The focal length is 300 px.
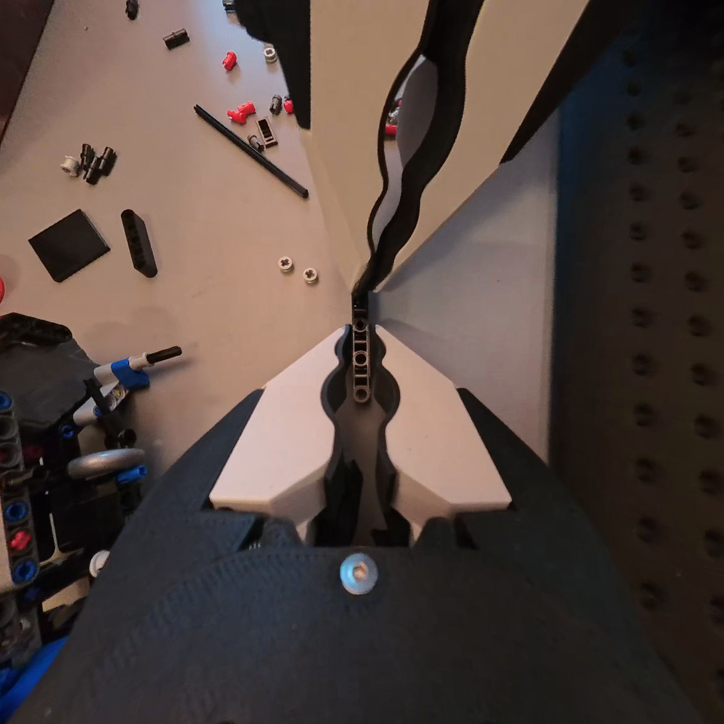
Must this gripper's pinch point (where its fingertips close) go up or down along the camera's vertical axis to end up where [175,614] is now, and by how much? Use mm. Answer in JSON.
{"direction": "down", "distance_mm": 53}

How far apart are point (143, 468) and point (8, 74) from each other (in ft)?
0.876

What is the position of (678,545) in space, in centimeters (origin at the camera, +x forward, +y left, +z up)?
(11.3, -11.8, -6.8)

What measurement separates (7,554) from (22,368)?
0.063 m

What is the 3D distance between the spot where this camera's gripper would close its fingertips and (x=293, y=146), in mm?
126

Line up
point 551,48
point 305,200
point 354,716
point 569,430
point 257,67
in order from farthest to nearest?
point 257,67, point 305,200, point 569,430, point 551,48, point 354,716

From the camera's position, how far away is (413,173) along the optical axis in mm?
99

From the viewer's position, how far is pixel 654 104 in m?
0.160

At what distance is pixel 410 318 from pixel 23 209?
0.231m

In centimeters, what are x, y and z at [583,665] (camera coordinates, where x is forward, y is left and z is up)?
(4.0, -2.9, -4.0)

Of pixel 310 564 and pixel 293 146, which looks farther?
pixel 293 146

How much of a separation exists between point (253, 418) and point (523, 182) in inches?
7.57

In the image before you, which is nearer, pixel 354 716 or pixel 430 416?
pixel 354 716

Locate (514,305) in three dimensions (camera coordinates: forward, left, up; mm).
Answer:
(157, -79, 29)

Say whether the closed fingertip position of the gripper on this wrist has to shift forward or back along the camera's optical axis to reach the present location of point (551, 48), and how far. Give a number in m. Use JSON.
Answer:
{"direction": "back", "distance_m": 0.078}

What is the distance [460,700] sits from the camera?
0.038m

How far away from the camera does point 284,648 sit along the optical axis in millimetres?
41

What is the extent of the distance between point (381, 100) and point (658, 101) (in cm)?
18.7

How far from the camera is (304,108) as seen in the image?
0.244 feet

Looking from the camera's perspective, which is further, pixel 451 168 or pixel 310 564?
pixel 451 168

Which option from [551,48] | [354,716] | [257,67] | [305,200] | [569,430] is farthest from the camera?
[257,67]

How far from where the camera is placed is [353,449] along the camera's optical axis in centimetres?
14.3

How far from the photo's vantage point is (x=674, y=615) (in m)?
0.108

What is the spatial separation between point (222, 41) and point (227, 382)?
0.761 ft

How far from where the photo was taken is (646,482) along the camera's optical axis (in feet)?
0.389

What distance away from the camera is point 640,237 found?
0.468 ft

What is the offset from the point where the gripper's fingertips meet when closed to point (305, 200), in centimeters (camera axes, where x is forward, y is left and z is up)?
(2.3, 3.2, 7.7)
